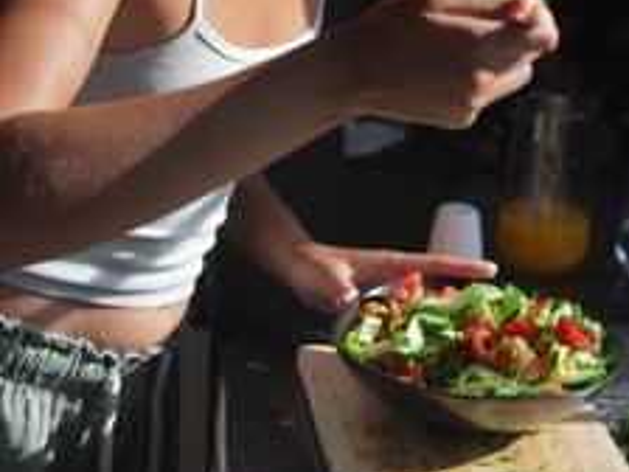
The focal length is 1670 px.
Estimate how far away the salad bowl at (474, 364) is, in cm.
121.4
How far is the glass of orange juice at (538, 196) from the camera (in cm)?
158.9
